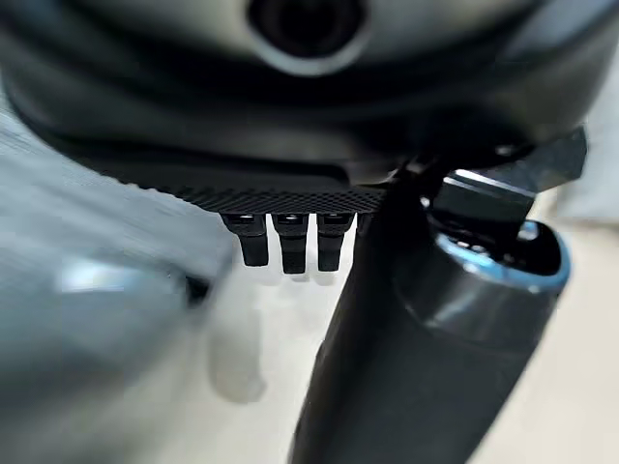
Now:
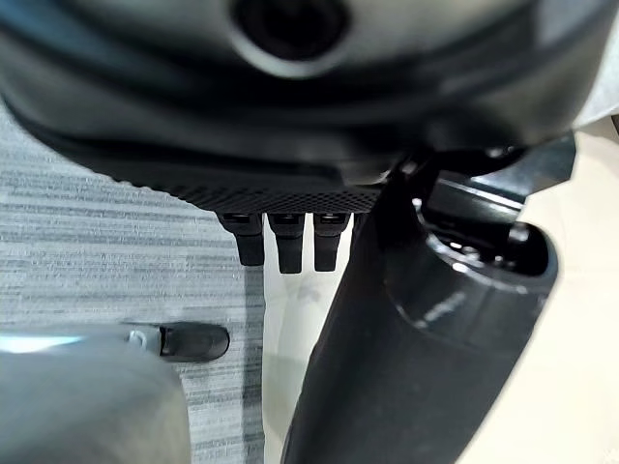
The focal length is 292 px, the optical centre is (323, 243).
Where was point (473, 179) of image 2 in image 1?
moved
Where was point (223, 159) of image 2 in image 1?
on the gripper
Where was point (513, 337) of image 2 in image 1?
on the gripper
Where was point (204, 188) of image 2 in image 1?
on the gripper
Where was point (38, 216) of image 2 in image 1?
hidden
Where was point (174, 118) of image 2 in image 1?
on the gripper
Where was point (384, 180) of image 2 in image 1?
on the gripper
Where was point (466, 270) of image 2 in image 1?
moved
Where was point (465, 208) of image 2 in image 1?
on the gripper
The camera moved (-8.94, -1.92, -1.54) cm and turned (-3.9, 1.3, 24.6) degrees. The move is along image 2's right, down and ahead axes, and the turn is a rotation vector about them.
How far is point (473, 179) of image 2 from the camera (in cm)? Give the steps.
In image 1: it moved, so can't triangulate
Depth ≈ 5.7 cm
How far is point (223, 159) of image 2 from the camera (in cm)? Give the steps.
In image 1: it moves with the camera, so can't triangulate
Depth ≈ 6.0 cm
